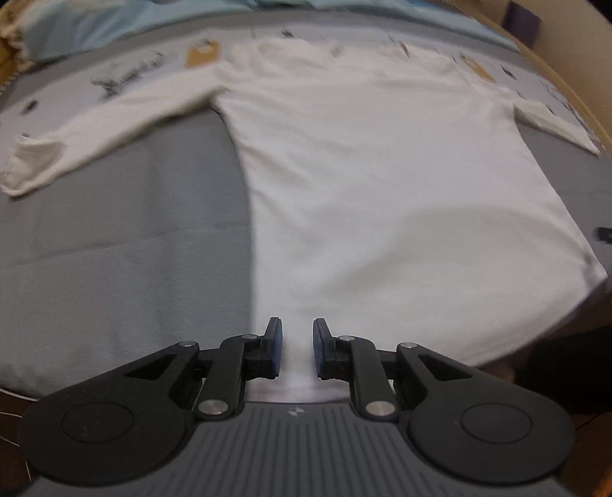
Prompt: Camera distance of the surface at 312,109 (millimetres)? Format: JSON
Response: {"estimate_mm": 314}

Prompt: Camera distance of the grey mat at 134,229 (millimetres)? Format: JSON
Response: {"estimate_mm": 239}

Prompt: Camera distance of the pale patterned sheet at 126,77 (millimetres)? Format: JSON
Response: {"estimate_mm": 379}

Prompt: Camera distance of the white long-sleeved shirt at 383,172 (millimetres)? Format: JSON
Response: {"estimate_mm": 273}

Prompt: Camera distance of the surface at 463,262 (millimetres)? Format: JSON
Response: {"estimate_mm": 230}

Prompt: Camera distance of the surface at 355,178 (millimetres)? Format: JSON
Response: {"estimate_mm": 267}

